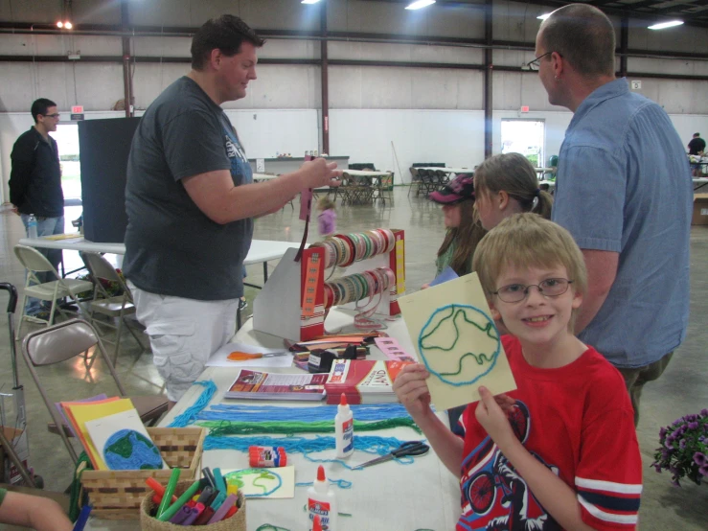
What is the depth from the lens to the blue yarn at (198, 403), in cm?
165.4
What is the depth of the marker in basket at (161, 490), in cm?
101.6
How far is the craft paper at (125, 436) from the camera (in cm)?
119.6
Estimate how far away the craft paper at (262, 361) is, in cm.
204.1
